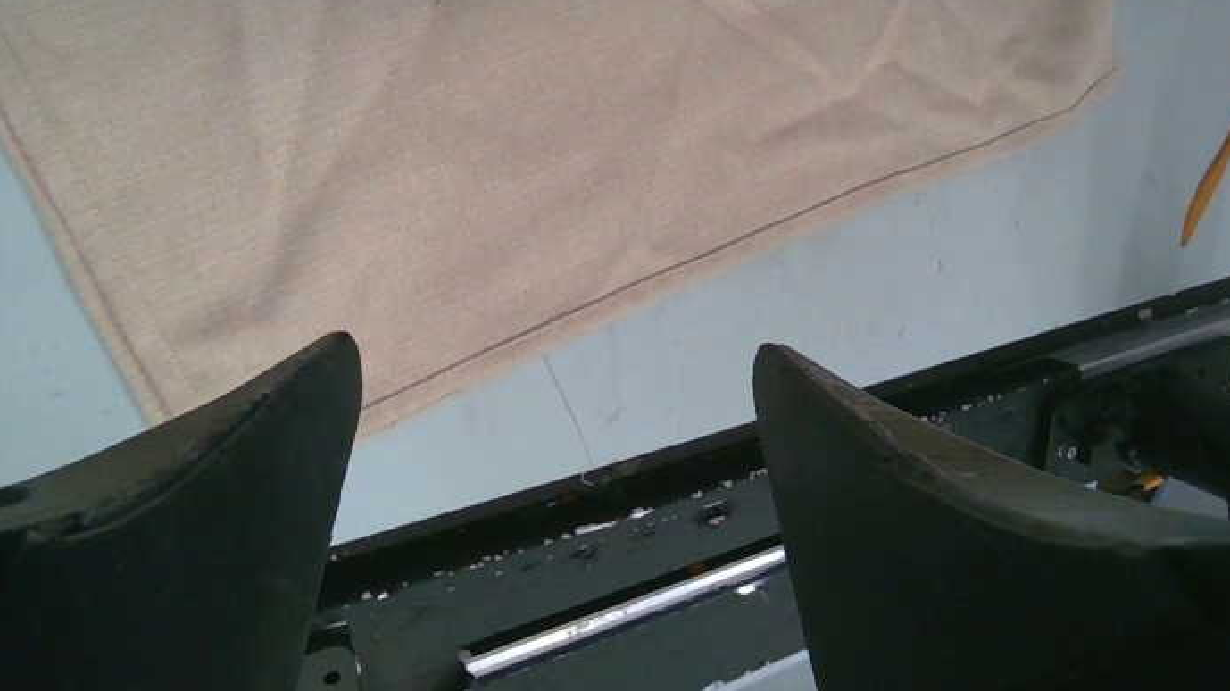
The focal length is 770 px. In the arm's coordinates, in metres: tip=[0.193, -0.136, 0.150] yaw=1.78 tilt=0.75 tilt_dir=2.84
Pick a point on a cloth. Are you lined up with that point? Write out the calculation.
Cloth: pixel (420, 86)
Spot straight below the gripper: (391, 232)
Offset right in the image ≈ 0.012 m
Offset up in the image ≈ 0.052 m
Image right, in the arm's axes = (cos(yaw), sin(yaw)) = (cos(1.78), sin(1.78)) = (-0.208, 0.978)
Image up, in the arm's axes = (-sin(yaw), cos(yaw)) = (-0.978, -0.208)
Move = offset right × image right + offset up × image up = 0.012 × (-0.208, 0.978) + 0.052 × (-0.978, -0.208) = (-0.053, 0.001) m
Target = tip + move = (0.193, -0.136) + (-0.053, 0.001) = (0.140, -0.135) m
Distance to move = √((-0.053)² + 0.001²) = 0.053 m
Lined up (within 0.02 m)? 0.053 ≥ 0.02, so no
